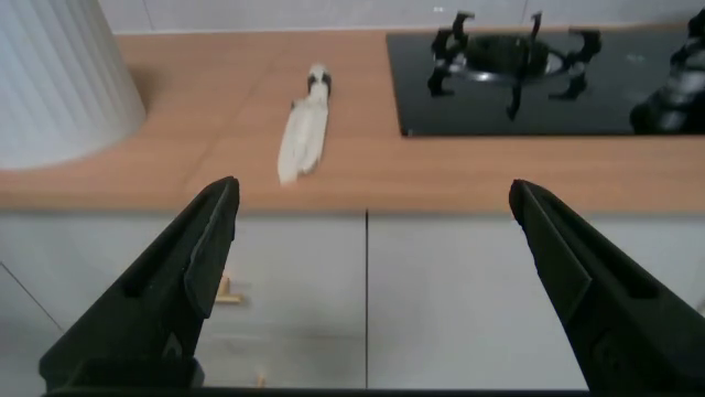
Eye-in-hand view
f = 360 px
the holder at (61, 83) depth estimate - 32.5 centimeters
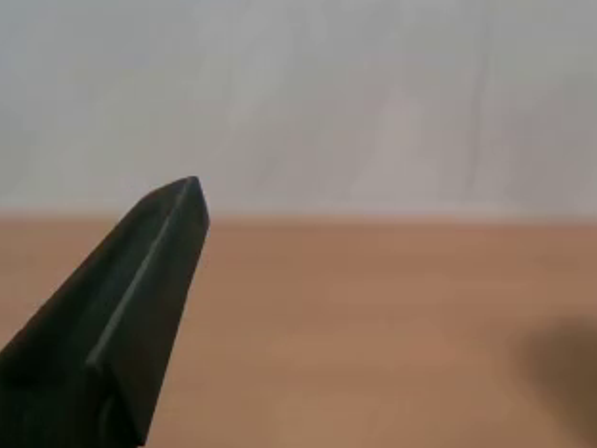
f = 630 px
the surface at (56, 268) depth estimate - 75.5 centimeters
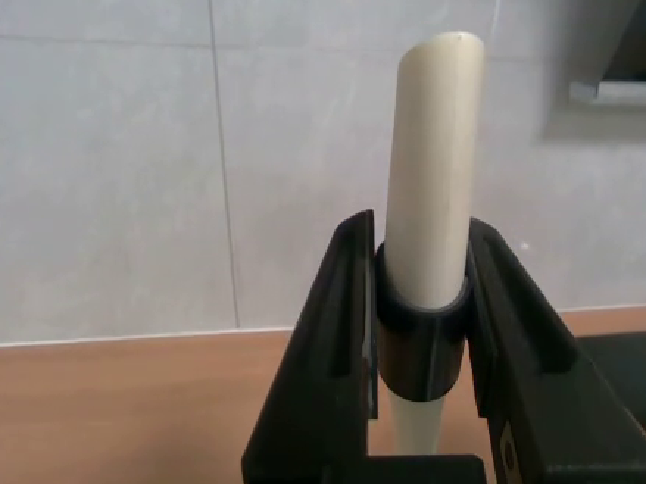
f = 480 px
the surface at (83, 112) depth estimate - 61.4 centimeters
